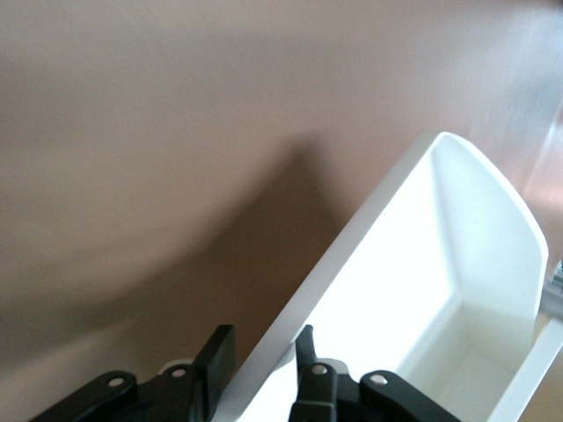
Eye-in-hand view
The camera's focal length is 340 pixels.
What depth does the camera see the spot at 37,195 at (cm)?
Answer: 13.8cm
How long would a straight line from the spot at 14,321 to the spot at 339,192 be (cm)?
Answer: 20.7cm
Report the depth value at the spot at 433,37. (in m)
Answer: 0.254m
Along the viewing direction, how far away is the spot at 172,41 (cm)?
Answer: 14.5cm
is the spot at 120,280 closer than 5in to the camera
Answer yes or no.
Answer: no
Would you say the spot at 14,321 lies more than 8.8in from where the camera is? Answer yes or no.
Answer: no
